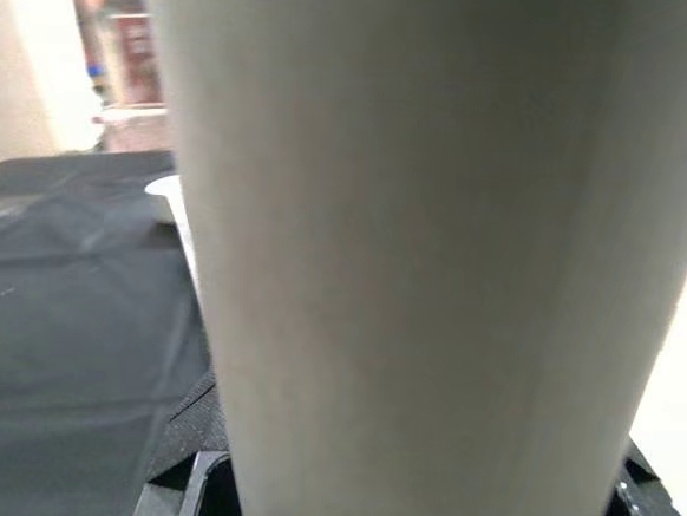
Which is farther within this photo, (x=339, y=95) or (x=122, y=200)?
(x=122, y=200)

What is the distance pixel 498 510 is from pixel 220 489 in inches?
1.44

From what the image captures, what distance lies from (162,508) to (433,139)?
0.183 ft

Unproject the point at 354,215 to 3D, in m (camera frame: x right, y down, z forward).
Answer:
(0.001, -0.004, 0.045)

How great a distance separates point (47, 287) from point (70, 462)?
0.219m

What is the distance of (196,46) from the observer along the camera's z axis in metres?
0.043

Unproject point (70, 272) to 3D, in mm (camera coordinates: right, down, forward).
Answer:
(-254, 13, 435)

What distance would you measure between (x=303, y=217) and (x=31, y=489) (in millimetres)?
268

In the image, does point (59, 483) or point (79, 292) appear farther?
point (79, 292)

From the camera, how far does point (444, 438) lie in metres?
0.055

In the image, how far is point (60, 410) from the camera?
0.918 feet

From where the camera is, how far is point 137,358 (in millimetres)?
320

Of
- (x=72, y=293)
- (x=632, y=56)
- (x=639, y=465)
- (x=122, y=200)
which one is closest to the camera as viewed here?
(x=632, y=56)

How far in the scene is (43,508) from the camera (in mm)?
223

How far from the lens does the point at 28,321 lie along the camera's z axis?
36.6 centimetres

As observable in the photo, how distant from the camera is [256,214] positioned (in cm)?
4.7

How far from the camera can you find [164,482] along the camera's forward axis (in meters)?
0.063

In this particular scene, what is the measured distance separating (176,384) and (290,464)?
261 millimetres

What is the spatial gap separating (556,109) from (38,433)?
0.315 meters

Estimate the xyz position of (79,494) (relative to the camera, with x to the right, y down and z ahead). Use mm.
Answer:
(-129, 115, 229)

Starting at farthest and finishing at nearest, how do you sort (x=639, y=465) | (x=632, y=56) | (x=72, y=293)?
1. (x=72, y=293)
2. (x=639, y=465)
3. (x=632, y=56)

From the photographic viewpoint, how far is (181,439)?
0.067 meters
